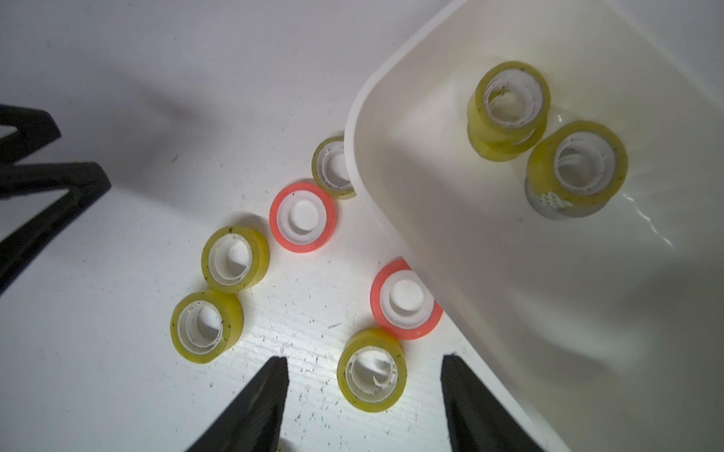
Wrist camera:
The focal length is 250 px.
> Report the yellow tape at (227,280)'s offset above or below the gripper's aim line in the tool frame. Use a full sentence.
The up/down offset of the yellow tape at (227,280) from the tool axis, in the gripper frame, is 3.3 cm down.
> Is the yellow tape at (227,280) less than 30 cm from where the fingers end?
yes
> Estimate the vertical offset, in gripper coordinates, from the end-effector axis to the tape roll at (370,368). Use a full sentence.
In the tool frame, the vertical correction needed to align with the tape roll at (370,368) is 9.1 cm down.
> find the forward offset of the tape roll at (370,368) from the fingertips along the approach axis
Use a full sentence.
In the gripper's forward direction, the gap from the tips to the tape roll at (370,368) measures 6.5 cm.
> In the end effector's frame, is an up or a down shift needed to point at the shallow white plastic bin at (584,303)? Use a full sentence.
In the end effector's frame, pointing straight at the shallow white plastic bin at (584,303) requires the gripper to move down.
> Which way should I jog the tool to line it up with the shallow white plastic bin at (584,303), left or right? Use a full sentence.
The lateral correction needed for the shallow white plastic bin at (584,303) is to the right.
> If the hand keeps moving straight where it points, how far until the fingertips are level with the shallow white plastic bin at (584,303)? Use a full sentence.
Along where the gripper points, the separation between its tips and the shallow white plastic bin at (584,303) is 7.7 cm.
